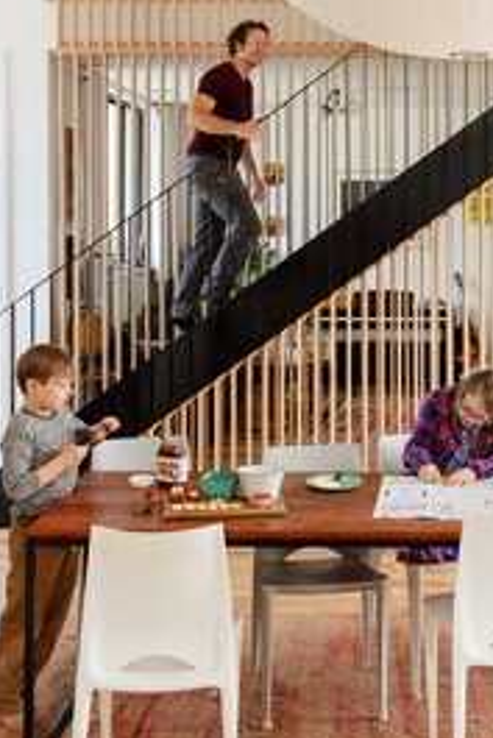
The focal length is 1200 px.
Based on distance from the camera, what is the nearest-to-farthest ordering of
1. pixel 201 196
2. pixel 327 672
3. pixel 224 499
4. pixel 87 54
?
pixel 224 499 → pixel 327 672 → pixel 201 196 → pixel 87 54

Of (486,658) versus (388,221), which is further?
(388,221)

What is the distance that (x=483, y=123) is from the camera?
630 centimetres

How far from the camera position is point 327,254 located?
21.2 ft

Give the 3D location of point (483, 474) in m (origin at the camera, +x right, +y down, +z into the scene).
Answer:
(0.83, 0.37, 4.23)

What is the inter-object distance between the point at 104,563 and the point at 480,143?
3.80 metres

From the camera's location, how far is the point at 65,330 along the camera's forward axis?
7.62 meters

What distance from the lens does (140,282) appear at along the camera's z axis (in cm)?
924

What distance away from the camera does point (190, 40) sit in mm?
7230

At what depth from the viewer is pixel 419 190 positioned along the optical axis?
20.9ft

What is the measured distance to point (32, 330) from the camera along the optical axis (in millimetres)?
7421

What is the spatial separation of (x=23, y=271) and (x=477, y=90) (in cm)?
330

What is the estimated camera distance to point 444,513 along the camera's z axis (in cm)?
374

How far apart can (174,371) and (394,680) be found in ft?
8.47

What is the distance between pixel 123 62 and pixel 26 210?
3.63 feet

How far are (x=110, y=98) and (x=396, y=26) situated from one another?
5454 mm

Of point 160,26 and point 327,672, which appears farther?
point 160,26

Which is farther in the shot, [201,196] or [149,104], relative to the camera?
[149,104]

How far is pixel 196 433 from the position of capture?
6.91 metres

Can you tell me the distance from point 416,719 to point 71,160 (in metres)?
4.54

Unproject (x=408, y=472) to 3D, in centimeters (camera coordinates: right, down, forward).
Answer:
(59, 37, 447)

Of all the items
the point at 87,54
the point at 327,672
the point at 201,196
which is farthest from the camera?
the point at 87,54

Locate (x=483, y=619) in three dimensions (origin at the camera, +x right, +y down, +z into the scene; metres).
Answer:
(0.68, 0.70, 3.50)
